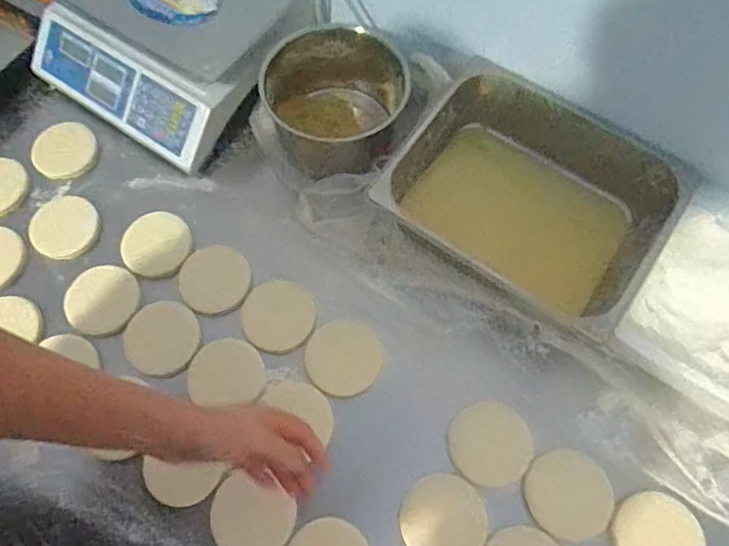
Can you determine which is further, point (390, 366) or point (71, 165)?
point (71, 165)

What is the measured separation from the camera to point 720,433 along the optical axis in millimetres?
645

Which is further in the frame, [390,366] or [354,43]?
[354,43]

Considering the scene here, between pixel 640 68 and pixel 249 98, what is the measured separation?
51.0 cm

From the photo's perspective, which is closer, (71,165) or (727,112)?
(727,112)

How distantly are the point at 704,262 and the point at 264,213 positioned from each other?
57.0 cm

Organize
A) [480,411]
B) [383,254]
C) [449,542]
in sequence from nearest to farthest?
[449,542], [480,411], [383,254]

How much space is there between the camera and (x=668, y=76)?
0.610 meters

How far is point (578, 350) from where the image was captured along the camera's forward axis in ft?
2.232

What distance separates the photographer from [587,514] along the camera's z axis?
23.64 inches

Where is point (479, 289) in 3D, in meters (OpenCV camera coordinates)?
(0.151, 0.021, 0.706)

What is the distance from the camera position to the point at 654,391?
66.5cm

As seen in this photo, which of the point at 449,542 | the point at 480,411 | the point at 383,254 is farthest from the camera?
the point at 383,254

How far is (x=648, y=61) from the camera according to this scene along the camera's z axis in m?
0.607

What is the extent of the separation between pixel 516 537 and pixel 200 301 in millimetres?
473

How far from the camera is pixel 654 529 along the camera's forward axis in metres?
0.602

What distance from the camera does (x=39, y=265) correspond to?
712 mm

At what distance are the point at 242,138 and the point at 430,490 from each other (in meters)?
0.554

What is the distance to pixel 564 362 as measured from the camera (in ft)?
2.227

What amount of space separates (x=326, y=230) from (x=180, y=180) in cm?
23.8

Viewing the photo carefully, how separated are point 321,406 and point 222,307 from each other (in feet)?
0.614

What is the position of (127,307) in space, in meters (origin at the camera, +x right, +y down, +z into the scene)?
(-0.316, 0.046, 0.686)

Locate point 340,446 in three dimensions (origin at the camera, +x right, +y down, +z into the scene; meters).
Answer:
(-0.032, 0.223, 0.676)
